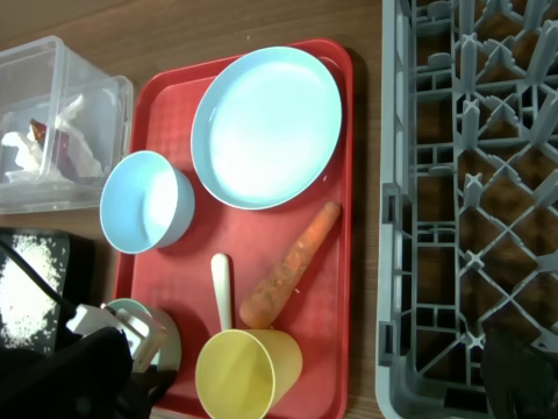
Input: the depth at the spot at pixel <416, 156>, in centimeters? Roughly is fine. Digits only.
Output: 33
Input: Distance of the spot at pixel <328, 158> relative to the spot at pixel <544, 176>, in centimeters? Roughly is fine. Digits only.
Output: 19
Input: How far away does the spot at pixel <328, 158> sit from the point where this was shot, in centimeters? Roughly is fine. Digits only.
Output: 36
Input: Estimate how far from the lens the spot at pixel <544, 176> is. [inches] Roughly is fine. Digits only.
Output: 12
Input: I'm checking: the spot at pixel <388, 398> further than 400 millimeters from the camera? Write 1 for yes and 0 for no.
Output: 0
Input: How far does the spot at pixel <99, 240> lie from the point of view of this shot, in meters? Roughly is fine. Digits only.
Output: 0.52
